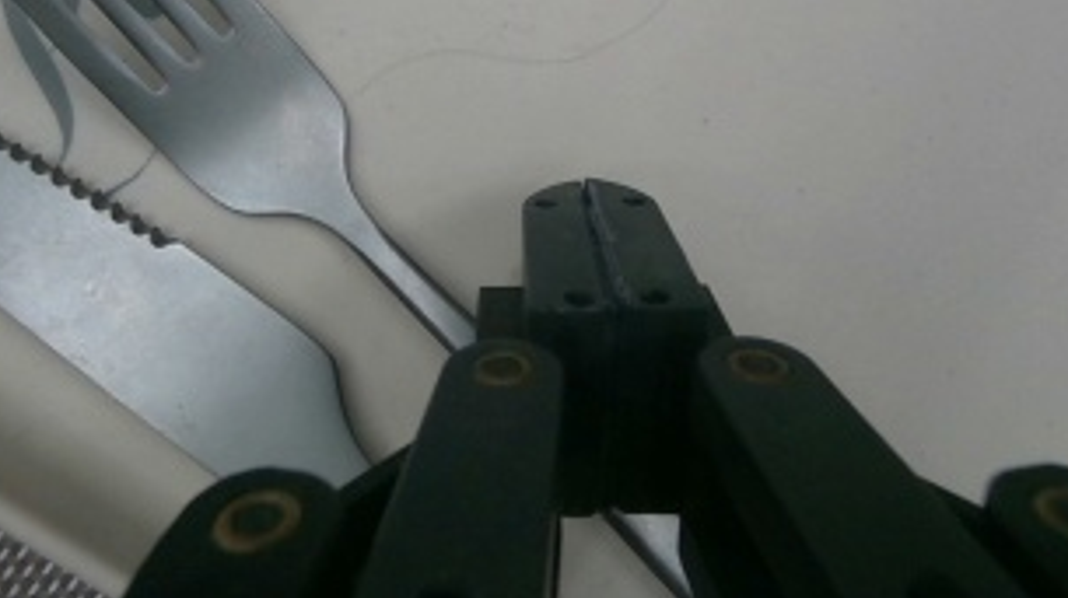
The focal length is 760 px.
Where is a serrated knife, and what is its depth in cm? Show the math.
Position in the image: (183, 344)
Opposite edges: (22, 322), (109, 208)
Size in pixels = sqrt((109 - 22)**2 + (322 - 208)**2) = 143 px
Physical size ~ 1.9 cm
Distance from the camera = focal length * physical size / size in pixels = 760 * 1.9 / 143 = 10.1 cm
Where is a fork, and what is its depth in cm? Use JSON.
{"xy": [236, 106], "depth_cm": 11.0}
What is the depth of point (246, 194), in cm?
10.9
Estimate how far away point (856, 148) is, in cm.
12.5
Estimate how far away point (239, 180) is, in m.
0.109
